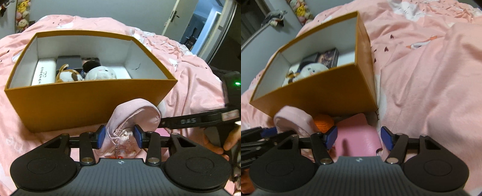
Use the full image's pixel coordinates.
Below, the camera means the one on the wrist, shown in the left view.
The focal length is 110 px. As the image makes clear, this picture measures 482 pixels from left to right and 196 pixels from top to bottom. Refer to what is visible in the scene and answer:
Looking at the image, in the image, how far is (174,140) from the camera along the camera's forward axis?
0.082 metres

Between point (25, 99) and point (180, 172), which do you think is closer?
point (180, 172)

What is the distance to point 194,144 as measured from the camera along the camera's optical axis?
6.9cm

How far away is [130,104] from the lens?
142mm

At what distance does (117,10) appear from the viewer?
54.21 inches

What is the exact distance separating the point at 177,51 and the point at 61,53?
0.838 m

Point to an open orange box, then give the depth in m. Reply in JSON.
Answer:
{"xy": [84, 105], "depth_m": 0.162}

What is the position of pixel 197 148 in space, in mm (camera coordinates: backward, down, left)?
(-62, 34, -55)

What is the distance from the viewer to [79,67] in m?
0.270

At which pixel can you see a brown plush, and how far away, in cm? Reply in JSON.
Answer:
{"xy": [67, 75], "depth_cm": 19.4}

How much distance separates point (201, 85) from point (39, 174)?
39.8 centimetres

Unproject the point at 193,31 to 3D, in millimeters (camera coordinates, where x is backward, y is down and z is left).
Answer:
(-3162, -2794, -2883)

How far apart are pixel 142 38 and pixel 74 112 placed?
67.9 cm

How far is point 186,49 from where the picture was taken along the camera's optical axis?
3.217 feet

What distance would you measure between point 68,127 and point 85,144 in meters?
0.133

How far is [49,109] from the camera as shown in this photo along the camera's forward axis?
137 mm

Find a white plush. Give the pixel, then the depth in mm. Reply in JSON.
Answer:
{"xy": [100, 73], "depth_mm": 220}

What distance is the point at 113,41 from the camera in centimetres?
31.5

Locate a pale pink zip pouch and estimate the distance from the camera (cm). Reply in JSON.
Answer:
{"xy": [132, 119], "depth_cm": 14.0}

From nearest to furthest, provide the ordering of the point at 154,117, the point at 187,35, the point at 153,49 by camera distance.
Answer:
the point at 154,117
the point at 153,49
the point at 187,35

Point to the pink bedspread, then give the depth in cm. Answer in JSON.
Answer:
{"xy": [193, 93], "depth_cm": 26.6}

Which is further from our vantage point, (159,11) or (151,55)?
(159,11)
